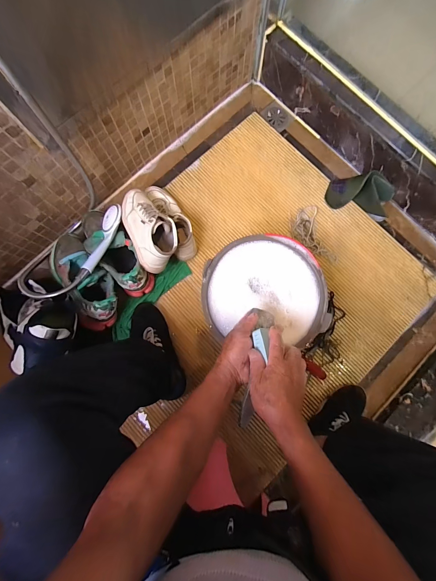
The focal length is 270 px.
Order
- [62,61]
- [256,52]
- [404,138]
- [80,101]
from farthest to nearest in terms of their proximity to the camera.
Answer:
1. [256,52]
2. [404,138]
3. [80,101]
4. [62,61]

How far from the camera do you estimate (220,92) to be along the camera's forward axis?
0.88 metres

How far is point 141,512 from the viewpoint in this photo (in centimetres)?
33.0

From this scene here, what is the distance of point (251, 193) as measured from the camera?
86.1 centimetres

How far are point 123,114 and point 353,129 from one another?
64.1 cm

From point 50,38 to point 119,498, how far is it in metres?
0.69

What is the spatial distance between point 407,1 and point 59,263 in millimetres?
1604

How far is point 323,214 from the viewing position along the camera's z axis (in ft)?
2.75

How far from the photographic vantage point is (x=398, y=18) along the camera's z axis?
1.03 meters

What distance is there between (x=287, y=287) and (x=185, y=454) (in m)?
0.40

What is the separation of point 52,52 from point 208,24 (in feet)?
1.31

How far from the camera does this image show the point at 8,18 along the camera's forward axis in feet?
1.27

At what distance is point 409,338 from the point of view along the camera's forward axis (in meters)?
0.80

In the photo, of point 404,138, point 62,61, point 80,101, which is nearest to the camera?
point 62,61

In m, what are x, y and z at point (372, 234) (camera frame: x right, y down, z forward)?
(0.481, -0.175, 0.838)

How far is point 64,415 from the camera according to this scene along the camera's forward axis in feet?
1.14

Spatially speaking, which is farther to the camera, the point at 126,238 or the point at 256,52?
the point at 256,52

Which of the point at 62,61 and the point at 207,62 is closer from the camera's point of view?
the point at 62,61

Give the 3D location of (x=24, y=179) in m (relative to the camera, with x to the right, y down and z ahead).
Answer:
(-0.441, -0.254, 0.624)

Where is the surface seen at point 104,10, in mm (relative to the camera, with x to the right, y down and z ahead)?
(-198, -489, 464)

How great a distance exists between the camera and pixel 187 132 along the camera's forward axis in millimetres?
901

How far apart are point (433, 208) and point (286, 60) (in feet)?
2.03

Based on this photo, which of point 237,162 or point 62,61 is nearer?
point 62,61
